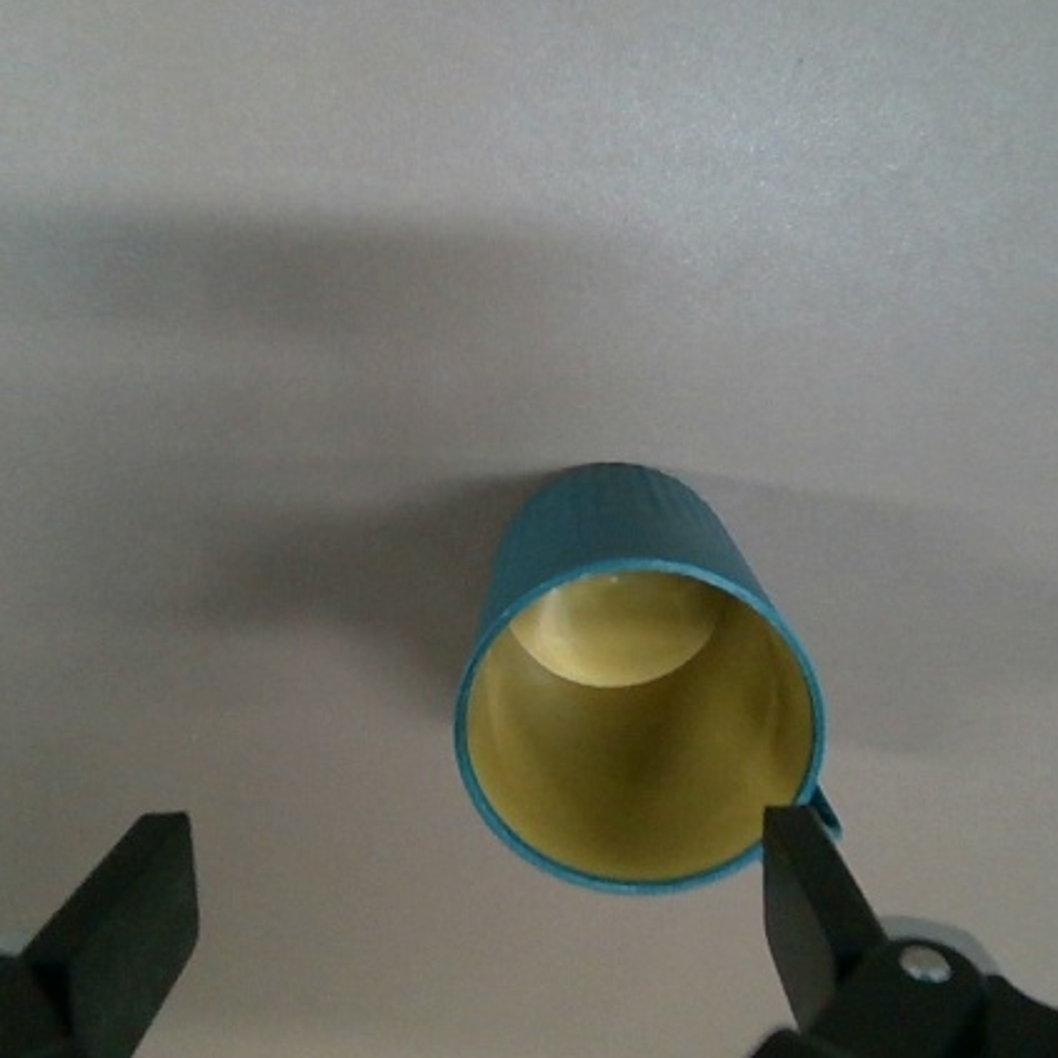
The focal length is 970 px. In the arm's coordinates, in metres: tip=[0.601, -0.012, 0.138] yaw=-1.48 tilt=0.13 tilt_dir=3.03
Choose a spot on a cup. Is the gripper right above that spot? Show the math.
Cup: pixel (639, 676)
Going straight down, the gripper lands at: (518, 554)
Gap right in the image ≈ 0.037 m
Gap up in the image ≈ -0.042 m
Image right, in the arm's axes = (cos(yaw), sin(yaw)) = (cos(-1.48), sin(-1.48)) = (0.091, -0.996)
Image up, in the arm's axes = (-sin(yaw), cos(yaw)) = (0.996, 0.091)
Move = gap right × image right + gap up × image up = 0.037 × (0.091, -0.996) + (-0.042) × (0.996, 0.091) = (-0.038, -0.041) m
New position = tip + move = (0.601, -0.012) + (-0.038, -0.041) = (0.563, -0.053) m
Distance to move = √((-0.038)² + (-0.041)²) = 0.056 m
Lined up (within 0.02 m)? 0.056 ≥ 0.02, so no
